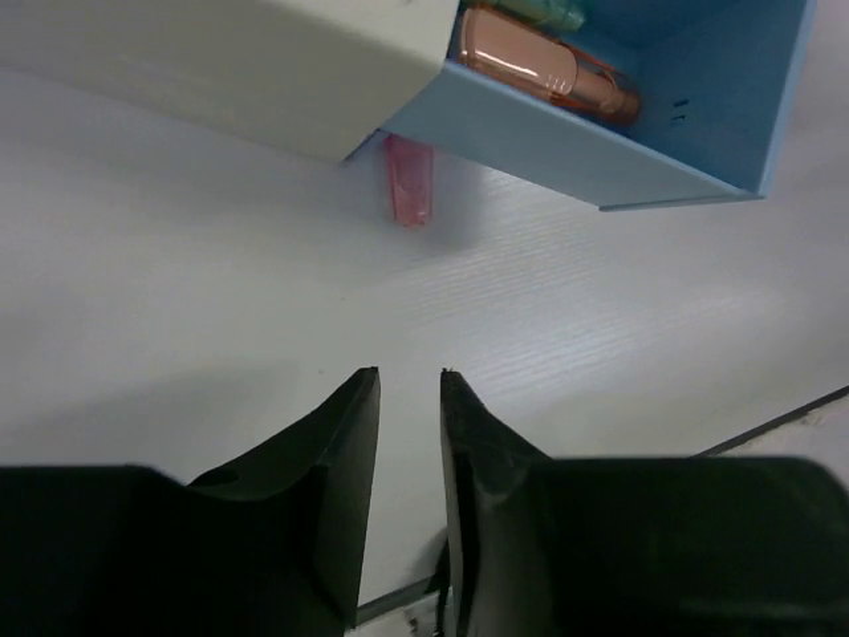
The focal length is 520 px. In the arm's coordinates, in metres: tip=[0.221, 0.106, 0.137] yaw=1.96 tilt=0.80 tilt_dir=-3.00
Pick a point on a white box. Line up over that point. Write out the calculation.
White box: at (226, 67)
Where the gripper would land: (352, 329)
Gap right in the image ≈ -0.048 m
Gap up in the image ≈ 0.093 m
Image right, in the arm's axes = (cos(yaw), sin(yaw)) = (cos(1.96), sin(1.96)) = (-0.379, 0.925)
Image up, in the arm's axes = (-sin(yaw), cos(yaw)) = (-0.925, -0.379)
Move = gap right × image right + gap up × image up = -0.048 × (-0.379, 0.925) + 0.093 × (-0.925, -0.379) = (-0.068, -0.080) m
Target = tip + move = (0.221, 0.106) + (-0.068, -0.080) = (0.153, 0.026) m
Distance to move = √((-0.068)² + (-0.080)²) = 0.105 m
Lined up already (within 0.02 m)? 0.105 ≥ 0.02, so no
